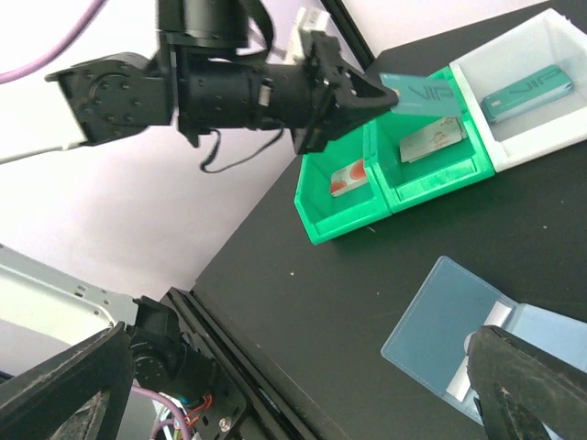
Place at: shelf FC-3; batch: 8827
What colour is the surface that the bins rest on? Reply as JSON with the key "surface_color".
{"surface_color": "black"}
Can you tell how far point x=304, y=116 is from the camera? (Unit: m)
0.319
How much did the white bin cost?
Can't tell from the photo.
How far is the spot at pixel x=424, y=97 from where the picture was taken? (Unit: m)
0.367
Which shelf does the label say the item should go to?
The label says it should go to shelf FC-3.
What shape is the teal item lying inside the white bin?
A rectangular box shape.
